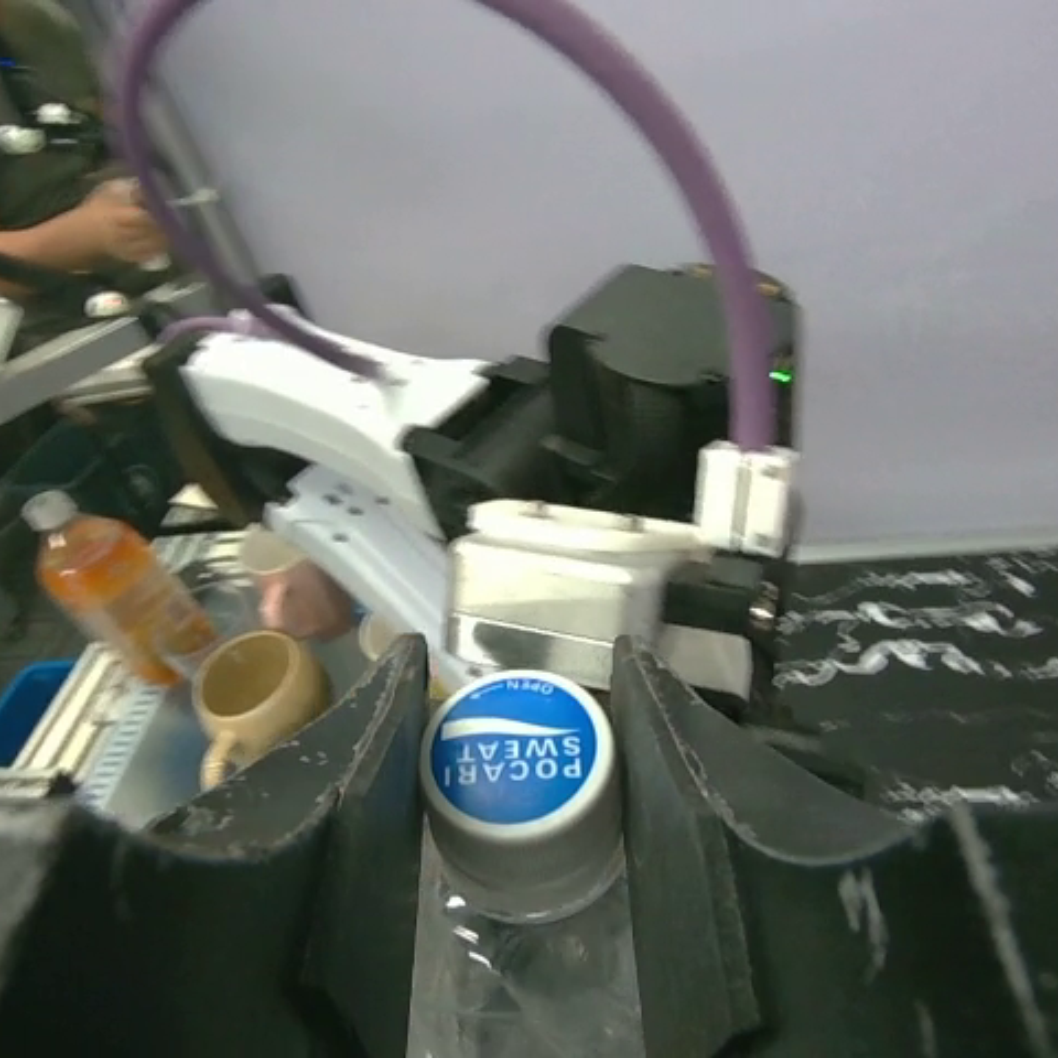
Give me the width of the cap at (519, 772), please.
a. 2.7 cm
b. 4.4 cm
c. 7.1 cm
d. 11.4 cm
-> a
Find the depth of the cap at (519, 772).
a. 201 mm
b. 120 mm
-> b
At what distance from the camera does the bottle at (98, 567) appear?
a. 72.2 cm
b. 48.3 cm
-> a
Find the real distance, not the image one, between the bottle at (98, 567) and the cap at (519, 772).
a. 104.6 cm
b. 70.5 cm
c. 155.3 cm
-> b
